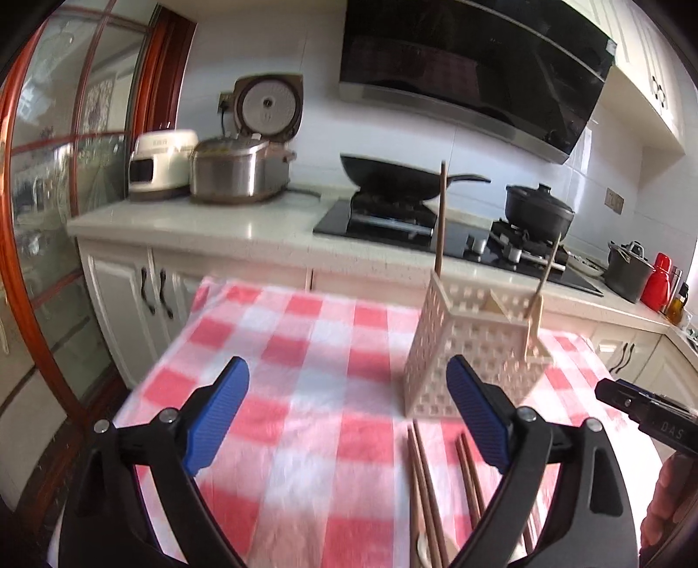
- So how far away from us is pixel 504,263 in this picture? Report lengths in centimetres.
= 53.0
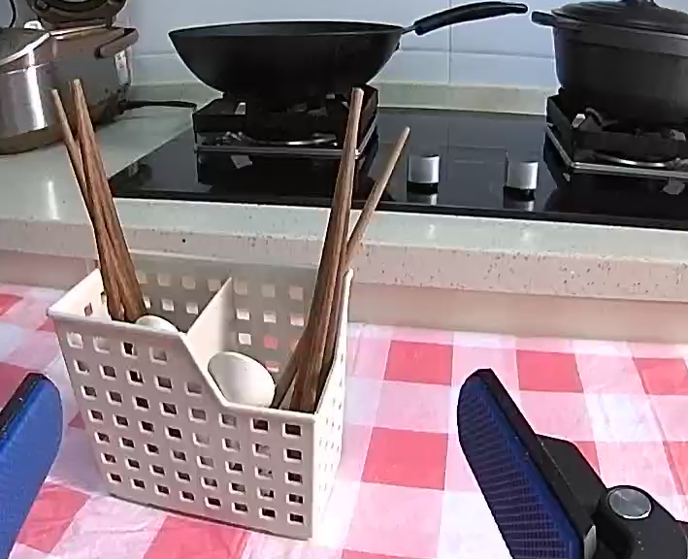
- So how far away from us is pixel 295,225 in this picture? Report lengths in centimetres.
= 53.1
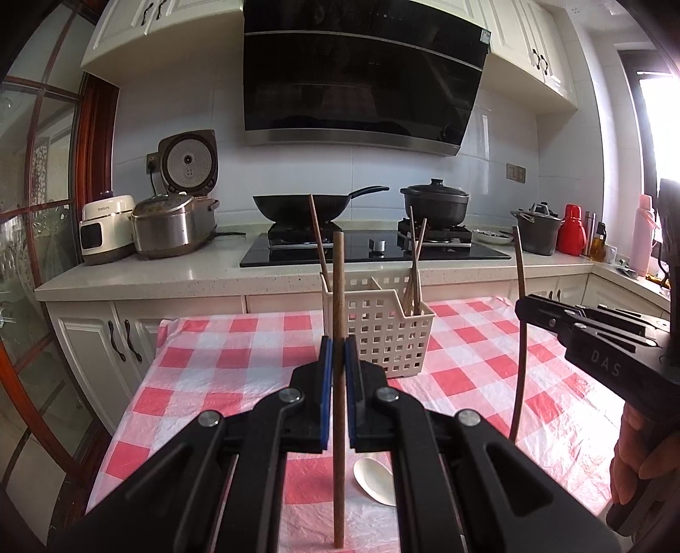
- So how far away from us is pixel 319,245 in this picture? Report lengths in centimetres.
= 35.4
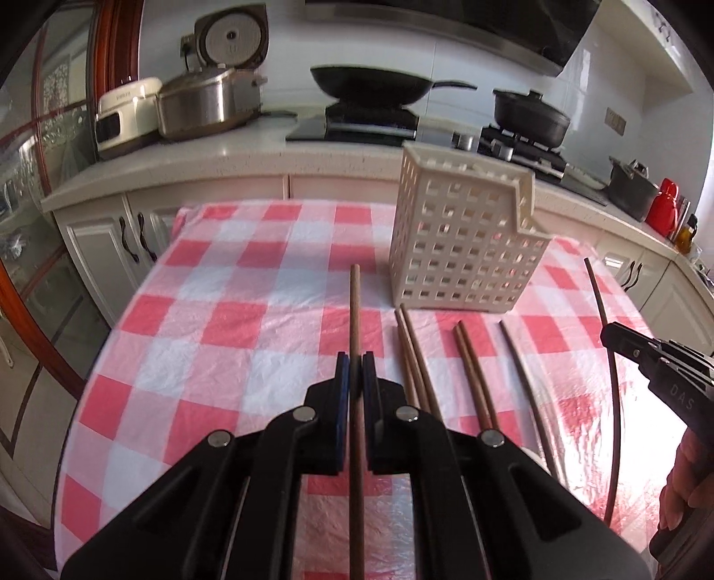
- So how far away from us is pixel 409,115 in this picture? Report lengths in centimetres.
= 53.6
